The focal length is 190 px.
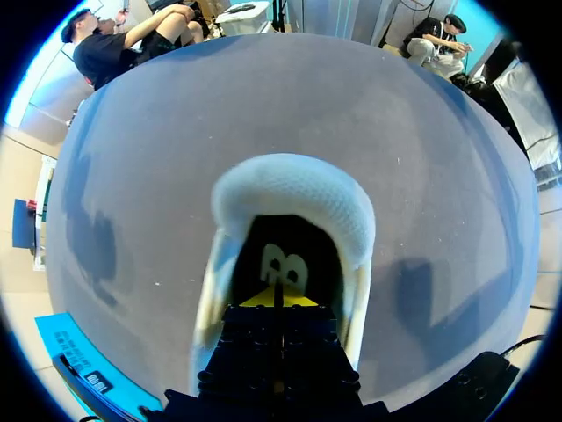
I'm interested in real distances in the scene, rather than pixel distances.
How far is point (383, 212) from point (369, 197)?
0.063 ft

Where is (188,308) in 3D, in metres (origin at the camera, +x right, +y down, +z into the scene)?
(-0.092, 0.093, 0.154)

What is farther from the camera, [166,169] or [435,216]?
[166,169]

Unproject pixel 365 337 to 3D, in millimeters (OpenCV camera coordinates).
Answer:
(83, 117, 136)

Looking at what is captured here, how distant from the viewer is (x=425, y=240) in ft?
0.47

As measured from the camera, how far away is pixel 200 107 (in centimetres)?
18.3

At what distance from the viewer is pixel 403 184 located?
5.98 inches

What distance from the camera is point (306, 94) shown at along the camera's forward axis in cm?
17.3

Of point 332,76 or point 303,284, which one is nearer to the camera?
point 303,284

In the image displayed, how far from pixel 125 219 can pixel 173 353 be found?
6.90 inches

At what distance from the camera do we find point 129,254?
0.548 ft

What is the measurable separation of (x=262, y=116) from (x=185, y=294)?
19.7 centimetres

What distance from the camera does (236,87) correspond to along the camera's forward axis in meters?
0.18

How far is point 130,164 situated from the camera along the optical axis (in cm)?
18.4

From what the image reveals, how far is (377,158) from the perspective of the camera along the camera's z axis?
0.16 metres

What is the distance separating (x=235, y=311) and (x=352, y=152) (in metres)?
0.16

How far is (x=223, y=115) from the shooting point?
0.18 m

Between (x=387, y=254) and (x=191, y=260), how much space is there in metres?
0.18

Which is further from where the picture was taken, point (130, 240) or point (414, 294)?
point (130, 240)

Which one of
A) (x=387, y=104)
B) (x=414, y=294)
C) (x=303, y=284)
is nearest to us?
(x=303, y=284)

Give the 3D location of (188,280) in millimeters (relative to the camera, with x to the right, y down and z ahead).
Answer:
(-89, 64, 157)

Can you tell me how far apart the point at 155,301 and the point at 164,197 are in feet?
0.38

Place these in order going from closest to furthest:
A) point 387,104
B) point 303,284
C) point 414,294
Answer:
point 303,284 < point 414,294 < point 387,104
